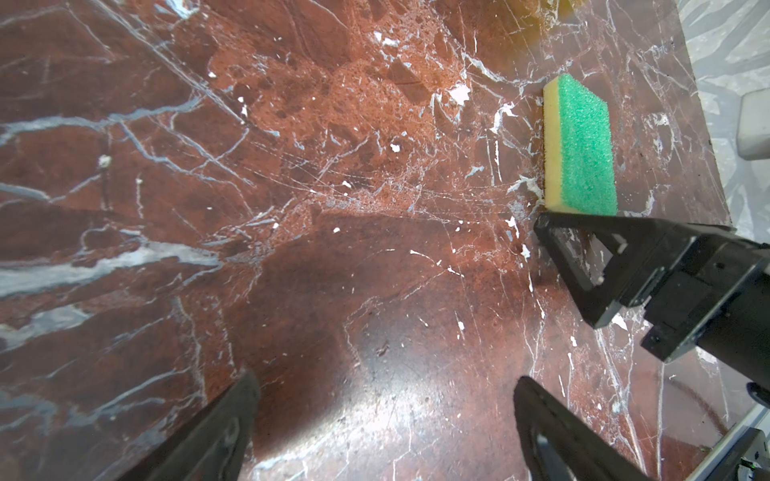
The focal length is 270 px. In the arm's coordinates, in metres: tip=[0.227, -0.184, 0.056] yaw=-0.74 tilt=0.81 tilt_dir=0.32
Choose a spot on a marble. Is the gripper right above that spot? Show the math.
Marble: at (268, 204)
Where the gripper would land: (340, 364)
Offset right in the picture ≈ -0.040 m
Offset up in the picture ≈ 0.073 m
Picture right, in the arm's axes = (cos(yaw), sin(yaw)) = (cos(-0.74), sin(-0.74)) = (0.738, -0.674)
Picture up, in the arm's axes = (-sin(yaw), cos(yaw)) = (0.674, 0.738)
Move = offset right * picture right + offset up * picture up = -0.040 * (0.738, -0.674) + 0.073 * (0.674, 0.738) = (0.020, 0.081) m
Target = tip + move = (0.227, -0.184) + (0.020, 0.081) = (0.247, -0.103) m
Length of the move = sqrt(0.020^2 + 0.081^2) = 0.083 m
Lined up (within 0.02 m)? 0.083 >= 0.02, so no
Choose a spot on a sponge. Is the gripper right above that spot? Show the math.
Sponge: at (578, 144)
Where the gripper would land: (340, 364)
Offset right in the picture ≈ 0.202 m
Offset up in the picture ≈ 0.153 m
Picture right, in the arm's axes = (cos(yaw), sin(yaw)) = (cos(-0.74), sin(-0.74)) = (0.738, -0.674)
Picture up, in the arm's axes = (-sin(yaw), cos(yaw)) = (0.674, 0.738)
Move = offset right * picture right + offset up * picture up = 0.202 * (0.738, -0.674) + 0.153 * (0.674, 0.738) = (0.252, -0.023) m
Target = tip + move = (0.227, -0.184) + (0.252, -0.023) = (0.479, -0.207) m
Length of the move = sqrt(0.252^2 + (-0.023)^2) = 0.253 m
Lined up (within 0.02 m)? 0.253 >= 0.02, so no
